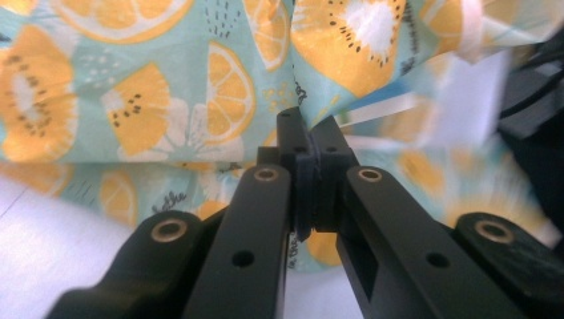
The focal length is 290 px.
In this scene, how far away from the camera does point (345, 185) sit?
83 millimetres

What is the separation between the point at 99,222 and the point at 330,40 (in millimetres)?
131

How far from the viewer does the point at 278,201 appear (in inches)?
2.81

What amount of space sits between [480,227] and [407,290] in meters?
0.03

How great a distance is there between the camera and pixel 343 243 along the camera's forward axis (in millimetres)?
88

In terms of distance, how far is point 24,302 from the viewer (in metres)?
0.12

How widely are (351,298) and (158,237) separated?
108 mm

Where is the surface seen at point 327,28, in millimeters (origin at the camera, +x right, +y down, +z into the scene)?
(18, -51, 111)

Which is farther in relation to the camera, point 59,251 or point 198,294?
point 59,251

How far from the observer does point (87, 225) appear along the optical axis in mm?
133

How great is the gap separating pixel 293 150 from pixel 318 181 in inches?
0.50

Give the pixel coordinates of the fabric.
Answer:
(166, 100)

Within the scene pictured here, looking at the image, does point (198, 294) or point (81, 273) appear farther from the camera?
point (81, 273)

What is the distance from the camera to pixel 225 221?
0.06 meters

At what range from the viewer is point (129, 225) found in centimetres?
13.1

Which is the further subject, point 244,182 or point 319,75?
point 319,75

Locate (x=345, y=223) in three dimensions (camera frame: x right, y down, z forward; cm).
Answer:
(1.9, 1.9, 8.7)

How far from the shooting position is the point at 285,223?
0.215ft
